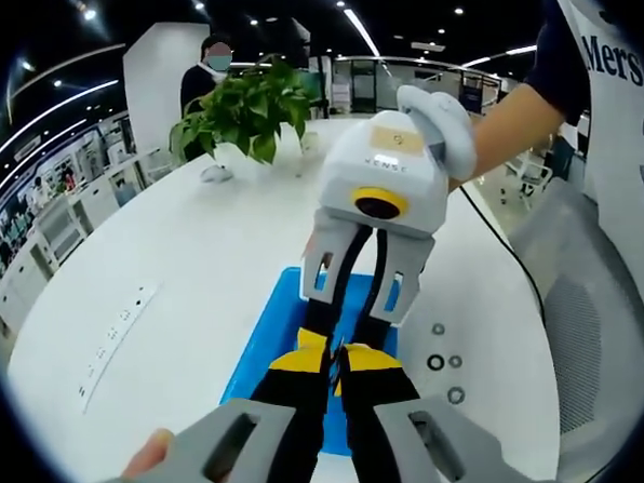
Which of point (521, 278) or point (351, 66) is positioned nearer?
point (521, 278)

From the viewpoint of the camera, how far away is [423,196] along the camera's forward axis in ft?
0.303

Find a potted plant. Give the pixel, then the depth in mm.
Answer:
(247, 112), 436 mm

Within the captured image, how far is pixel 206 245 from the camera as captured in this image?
38.2 cm

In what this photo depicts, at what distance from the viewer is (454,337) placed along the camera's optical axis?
0.207 m

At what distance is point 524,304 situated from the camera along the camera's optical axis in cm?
21.6

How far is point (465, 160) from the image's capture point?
92 mm

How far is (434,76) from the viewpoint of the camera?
14.462 feet

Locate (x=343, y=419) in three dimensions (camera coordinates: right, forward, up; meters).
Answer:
(0.016, 0.155, -0.156)

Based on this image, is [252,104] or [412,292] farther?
[252,104]

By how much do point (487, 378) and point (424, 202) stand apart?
21.2 centimetres

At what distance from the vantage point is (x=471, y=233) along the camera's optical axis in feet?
1.158

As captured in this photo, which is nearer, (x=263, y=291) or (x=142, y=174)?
(x=263, y=291)

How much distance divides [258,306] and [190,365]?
0.117m

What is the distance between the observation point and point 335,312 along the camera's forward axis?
14.9 cm

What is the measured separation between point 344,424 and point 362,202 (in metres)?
0.183

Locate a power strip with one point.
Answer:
(113, 340)

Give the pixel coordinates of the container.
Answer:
(269, 333)

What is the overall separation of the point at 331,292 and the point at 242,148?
45.5cm

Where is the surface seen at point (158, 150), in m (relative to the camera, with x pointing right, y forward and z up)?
(-1.970, 2.053, 1.080)
